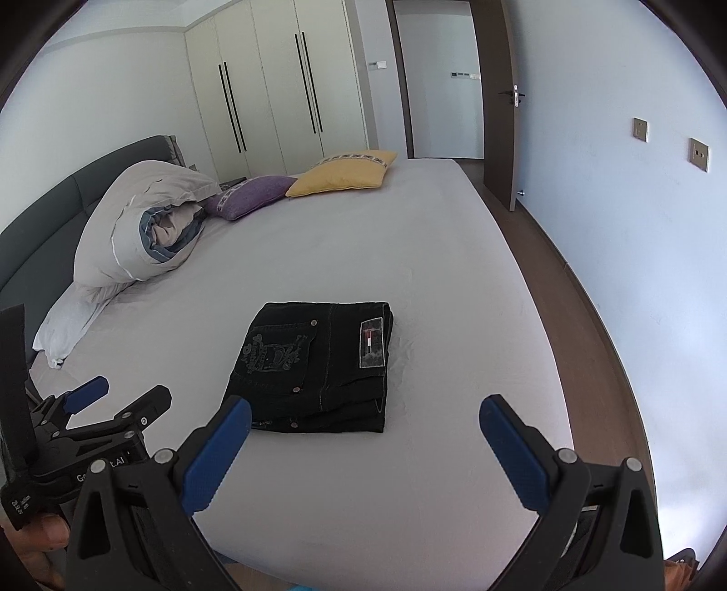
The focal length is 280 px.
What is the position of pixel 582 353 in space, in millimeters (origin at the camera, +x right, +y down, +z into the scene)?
(972, 159, 976)

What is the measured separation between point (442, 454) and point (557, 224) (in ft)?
5.61

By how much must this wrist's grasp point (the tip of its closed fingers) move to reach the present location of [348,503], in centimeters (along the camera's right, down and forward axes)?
(-2.2, 18.6, 15.5)

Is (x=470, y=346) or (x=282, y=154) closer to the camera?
(x=470, y=346)

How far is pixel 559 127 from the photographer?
3.475 feet

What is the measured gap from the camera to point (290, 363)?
1.401ft

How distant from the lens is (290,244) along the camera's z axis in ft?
2.54

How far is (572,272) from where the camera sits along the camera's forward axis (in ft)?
4.16

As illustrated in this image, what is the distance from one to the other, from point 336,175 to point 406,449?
3.403 feet

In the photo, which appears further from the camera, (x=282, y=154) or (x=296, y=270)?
(x=282, y=154)

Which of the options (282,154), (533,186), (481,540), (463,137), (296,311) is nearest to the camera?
(481,540)

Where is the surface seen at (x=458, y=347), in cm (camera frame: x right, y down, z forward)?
(14.7, 4.6, 42.9)

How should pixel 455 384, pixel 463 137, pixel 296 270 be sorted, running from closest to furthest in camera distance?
pixel 455 384 → pixel 296 270 → pixel 463 137

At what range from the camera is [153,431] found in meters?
0.37

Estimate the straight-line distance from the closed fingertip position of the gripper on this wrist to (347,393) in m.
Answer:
0.24

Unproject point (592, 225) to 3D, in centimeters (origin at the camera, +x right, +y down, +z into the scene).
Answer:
(114.7, -47.1, 101.8)

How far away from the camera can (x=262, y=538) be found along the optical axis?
252 mm

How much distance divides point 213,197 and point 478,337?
1332 millimetres

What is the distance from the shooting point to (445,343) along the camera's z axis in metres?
0.44

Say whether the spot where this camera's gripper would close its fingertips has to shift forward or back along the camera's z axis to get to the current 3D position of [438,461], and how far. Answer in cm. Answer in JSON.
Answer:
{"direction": "forward", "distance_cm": 18.0}

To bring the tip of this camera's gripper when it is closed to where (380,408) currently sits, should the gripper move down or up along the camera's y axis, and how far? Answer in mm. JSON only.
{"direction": "down", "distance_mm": 82}

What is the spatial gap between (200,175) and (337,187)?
72.4 centimetres

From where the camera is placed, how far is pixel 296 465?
1.075 feet

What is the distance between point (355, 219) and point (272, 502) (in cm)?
76.3

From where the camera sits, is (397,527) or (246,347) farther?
(246,347)

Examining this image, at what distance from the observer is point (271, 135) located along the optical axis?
1930 millimetres

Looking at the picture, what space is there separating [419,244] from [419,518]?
1.916ft
